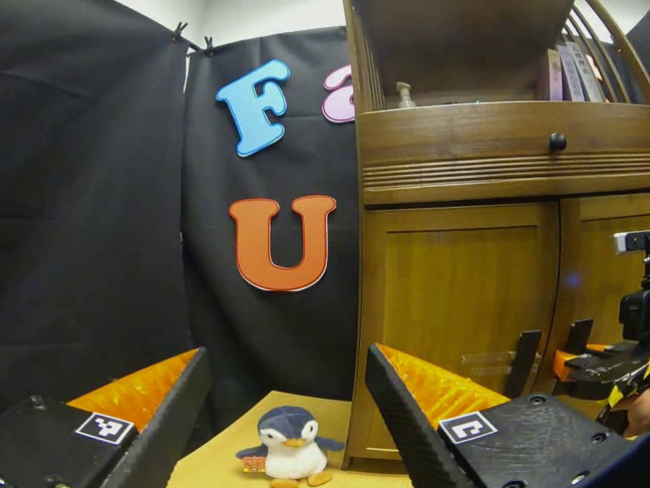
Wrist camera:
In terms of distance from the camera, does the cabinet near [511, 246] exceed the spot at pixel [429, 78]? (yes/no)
no
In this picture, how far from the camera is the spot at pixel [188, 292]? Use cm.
Somewhere near 88.5 cm.
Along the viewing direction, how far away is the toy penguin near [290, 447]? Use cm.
Somewhere near 40.7 cm.
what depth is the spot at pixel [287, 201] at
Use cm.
It's roughly 88.9 cm from the lens.
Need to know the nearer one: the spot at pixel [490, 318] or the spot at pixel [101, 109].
The spot at pixel [490, 318] is nearer.
